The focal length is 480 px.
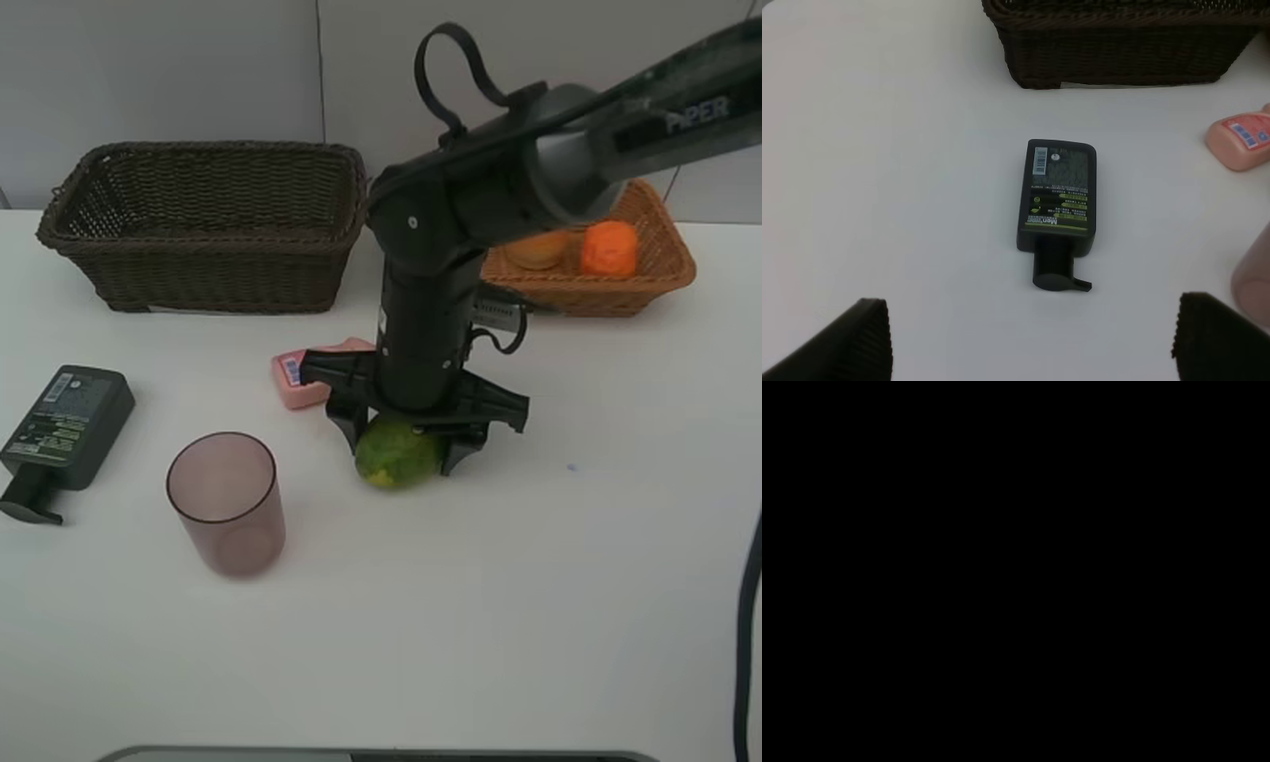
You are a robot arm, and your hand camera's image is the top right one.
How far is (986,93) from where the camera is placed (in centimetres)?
52.1

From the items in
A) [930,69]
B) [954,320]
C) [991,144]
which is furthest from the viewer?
[930,69]

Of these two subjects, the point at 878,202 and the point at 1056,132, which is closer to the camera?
the point at 878,202

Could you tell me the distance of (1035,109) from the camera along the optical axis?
510 millimetres

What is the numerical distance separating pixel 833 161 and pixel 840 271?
0.386ft

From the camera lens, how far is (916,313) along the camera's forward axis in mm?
378

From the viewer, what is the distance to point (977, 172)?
460mm

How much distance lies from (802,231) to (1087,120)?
0.292 m

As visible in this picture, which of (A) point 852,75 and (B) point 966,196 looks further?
(A) point 852,75

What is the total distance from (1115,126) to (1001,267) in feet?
0.653

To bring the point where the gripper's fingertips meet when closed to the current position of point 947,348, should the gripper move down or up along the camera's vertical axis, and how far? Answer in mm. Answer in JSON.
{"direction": "down", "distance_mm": 85}

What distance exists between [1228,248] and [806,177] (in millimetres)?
383

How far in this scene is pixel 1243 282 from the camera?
1.239 feet

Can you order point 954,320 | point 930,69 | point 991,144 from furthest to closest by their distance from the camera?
point 930,69, point 991,144, point 954,320

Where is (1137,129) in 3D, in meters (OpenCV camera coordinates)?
(0.121, -0.067, 0.498)

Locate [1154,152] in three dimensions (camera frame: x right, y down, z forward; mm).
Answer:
(134, -41, 481)

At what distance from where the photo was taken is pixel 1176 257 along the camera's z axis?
41.4 cm

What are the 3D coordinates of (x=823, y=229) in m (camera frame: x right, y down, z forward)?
(-0.169, 0.031, 0.417)

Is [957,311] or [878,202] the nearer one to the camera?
[957,311]

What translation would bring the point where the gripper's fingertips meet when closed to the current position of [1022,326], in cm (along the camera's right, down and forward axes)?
(-0.1, 7.3, 25.0)

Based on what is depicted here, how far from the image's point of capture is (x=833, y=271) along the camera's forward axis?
0.396 meters

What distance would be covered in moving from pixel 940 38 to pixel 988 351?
1.223ft

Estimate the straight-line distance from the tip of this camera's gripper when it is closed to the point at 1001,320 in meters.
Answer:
0.262

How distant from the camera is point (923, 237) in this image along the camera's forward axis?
1.366 ft

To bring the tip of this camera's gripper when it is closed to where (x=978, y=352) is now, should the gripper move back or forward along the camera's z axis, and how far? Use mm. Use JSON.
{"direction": "forward", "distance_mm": 238}

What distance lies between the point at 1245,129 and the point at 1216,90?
3.88 inches

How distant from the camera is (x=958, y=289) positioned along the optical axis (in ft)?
1.281
